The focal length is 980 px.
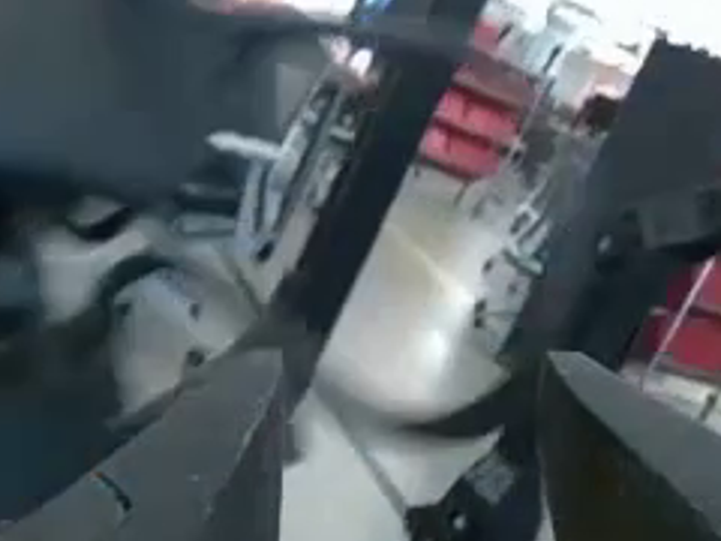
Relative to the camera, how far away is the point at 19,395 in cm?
21.9

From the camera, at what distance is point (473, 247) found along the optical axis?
17.547 ft

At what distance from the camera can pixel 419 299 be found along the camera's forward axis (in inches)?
188.74

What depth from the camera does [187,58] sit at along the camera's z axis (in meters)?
0.222

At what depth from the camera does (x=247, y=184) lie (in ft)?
10.337

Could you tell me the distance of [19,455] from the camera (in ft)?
0.722

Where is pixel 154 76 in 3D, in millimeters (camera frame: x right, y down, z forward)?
(-46, -44, 217)

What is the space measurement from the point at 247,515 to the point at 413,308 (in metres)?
4.531

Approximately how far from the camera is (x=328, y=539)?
8.344ft

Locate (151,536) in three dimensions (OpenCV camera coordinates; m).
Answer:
(-0.014, 0.018, 0.065)

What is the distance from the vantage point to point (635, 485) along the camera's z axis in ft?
0.266

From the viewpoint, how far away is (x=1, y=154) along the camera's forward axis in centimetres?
19.3

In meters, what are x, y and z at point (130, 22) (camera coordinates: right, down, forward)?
(-0.051, -0.055, 0.213)
